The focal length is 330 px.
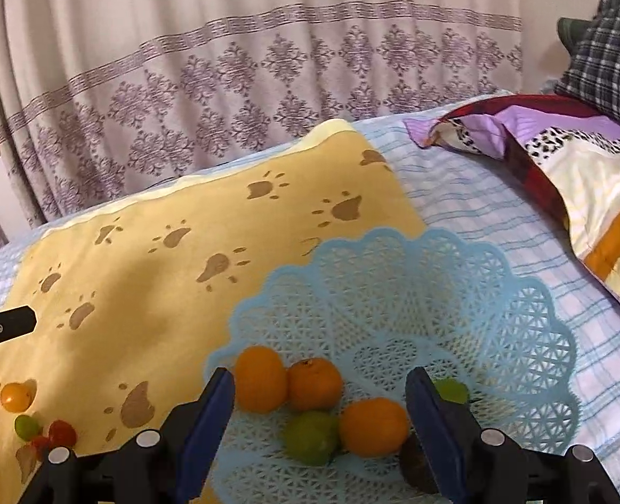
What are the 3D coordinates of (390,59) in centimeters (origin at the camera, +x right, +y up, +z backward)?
(21.0, 52.6, -75.8)

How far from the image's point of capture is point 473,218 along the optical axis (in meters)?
0.326

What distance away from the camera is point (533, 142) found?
293 mm

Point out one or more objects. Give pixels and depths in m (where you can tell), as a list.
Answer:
- small orange fruit (16, 396)
- dark fruit (415, 467): 0.135 m
- light blue lattice basket (508, 315): 0.175 m

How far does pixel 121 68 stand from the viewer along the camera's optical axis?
2.187 feet

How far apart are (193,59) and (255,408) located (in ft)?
2.769

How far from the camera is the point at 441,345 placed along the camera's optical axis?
0.208 meters

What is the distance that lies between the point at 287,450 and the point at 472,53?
43.13 inches

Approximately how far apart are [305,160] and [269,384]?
0.365 m

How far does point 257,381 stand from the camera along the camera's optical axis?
17.6cm

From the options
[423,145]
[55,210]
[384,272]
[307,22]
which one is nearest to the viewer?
[384,272]

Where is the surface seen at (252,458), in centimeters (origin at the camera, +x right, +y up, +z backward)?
(-3.4, -11.7, -15.9)

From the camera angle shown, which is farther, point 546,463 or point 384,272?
point 384,272

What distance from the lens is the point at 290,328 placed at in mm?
230

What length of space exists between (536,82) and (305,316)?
1034 millimetres

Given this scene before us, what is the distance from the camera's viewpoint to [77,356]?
0.274 metres

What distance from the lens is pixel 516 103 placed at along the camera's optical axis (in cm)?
35.9

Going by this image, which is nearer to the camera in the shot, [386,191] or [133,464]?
[133,464]
